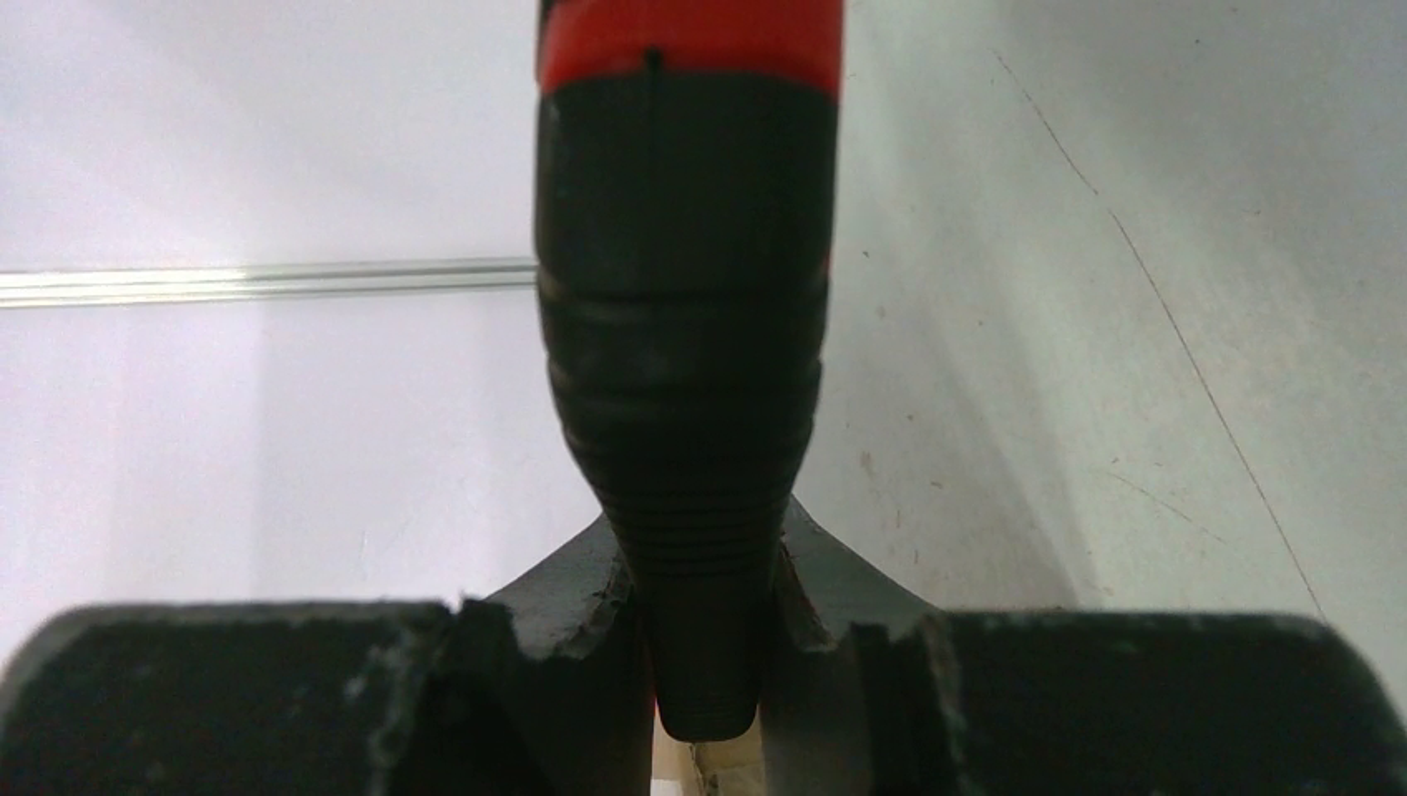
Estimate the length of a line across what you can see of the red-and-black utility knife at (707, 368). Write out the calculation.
Real size ≈ 2.5 cm
Edge pixels: (550, 367), (821, 370)
Size in the image = √((821 - 550)² + (370 - 367)²) = 271 px
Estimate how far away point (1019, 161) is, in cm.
21.9
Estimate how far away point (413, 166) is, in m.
0.71
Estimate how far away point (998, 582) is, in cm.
24.4
